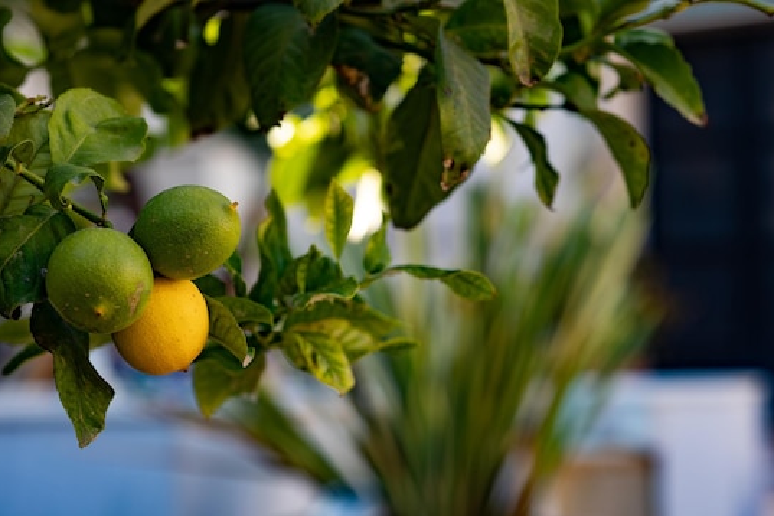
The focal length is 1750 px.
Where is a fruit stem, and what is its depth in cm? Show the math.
Position in the image: (62, 201)
Endpoints: (6, 162), (111, 227)
Size in pixels = sqrt((111 - 6)^2 + (227 - 162)^2) = 123 px
True size ≈ 7.2 cm
Depth = focal length * true size / size in pixels = 1750 * 7.2 / 123 = 102.4 cm
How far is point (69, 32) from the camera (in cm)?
142.0
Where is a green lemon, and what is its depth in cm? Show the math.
Position in the image: (188, 231)
Endpoints: (134, 238), (239, 224)
Size in pixels = sqrt((239 - 134)^2 + (238 - 224)^2) = 106 px
True size ≈ 6.2 cm
Depth = focal length * true size / size in pixels = 1750 * 6.2 / 106 = 102.4 cm
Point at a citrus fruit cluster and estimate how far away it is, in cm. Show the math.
Position in the image: (147, 277)
Endpoints: (84, 330), (234, 203)
Size in pixels = sqrt((234 - 84)^2 + (330 - 203)^2) = 197 px
True size ≈ 11.4 cm
Depth = focal length * true size / size in pixels = 1750 * 11.4 / 197 = 101.3 cm
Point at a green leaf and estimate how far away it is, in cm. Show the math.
Position in the image: (461, 110)
Endpoints: (456, 43), (463, 179)
Size in pixels = sqrt((463 - 456)^2 + (179 - 43)^2) = 136 px
True size ≈ 8.5 cm
Depth = focal length * true size / size in pixels = 1750 * 8.5 / 136 = 109.4 cm
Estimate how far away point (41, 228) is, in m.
1.009
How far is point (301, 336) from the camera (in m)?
1.174
